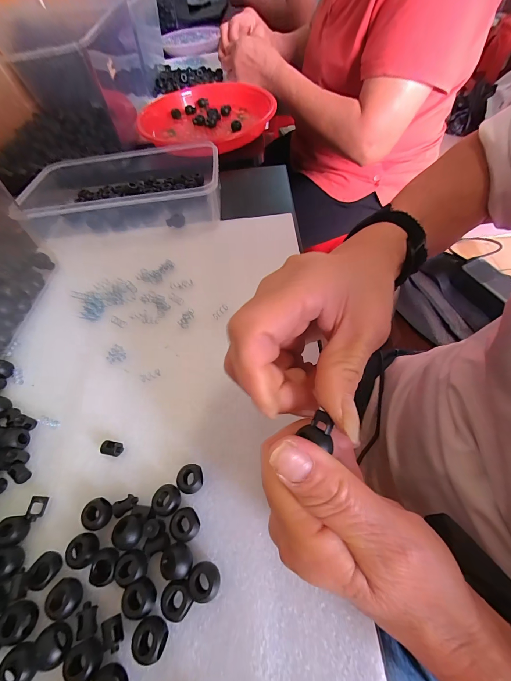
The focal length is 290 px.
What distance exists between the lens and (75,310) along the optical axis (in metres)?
0.29

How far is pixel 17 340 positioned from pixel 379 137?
24.95 inches

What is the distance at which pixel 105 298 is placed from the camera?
0.965 ft

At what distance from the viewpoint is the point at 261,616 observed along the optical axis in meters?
0.16

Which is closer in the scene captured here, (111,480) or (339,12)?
(111,480)

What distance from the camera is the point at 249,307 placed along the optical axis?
0.400 ft

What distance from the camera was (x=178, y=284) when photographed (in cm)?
29.3

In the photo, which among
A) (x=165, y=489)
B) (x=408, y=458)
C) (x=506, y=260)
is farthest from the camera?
(x=506, y=260)

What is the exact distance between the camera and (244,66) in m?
0.56

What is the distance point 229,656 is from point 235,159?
565 millimetres

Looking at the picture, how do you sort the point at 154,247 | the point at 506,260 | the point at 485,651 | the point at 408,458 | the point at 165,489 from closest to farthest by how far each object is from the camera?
the point at 485,651 < the point at 165,489 < the point at 408,458 < the point at 154,247 < the point at 506,260

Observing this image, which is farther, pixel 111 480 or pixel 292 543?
pixel 111 480

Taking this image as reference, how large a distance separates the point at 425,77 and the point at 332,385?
0.63m

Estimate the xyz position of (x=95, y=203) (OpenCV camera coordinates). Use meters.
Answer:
(-0.171, -0.146, 0.306)

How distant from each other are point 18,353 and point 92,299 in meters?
0.08

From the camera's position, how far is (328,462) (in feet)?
0.38

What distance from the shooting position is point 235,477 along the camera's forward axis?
19.5 cm

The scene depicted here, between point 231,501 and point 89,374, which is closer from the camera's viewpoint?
point 231,501

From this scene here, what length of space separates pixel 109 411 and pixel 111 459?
0.04 meters

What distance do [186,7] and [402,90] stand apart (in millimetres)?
1152

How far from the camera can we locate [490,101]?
72.53 inches

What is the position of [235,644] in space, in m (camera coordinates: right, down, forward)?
(-0.010, 0.159, 0.150)

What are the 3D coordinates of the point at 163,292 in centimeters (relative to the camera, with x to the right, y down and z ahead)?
(-9.3, -4.8, 28.8)
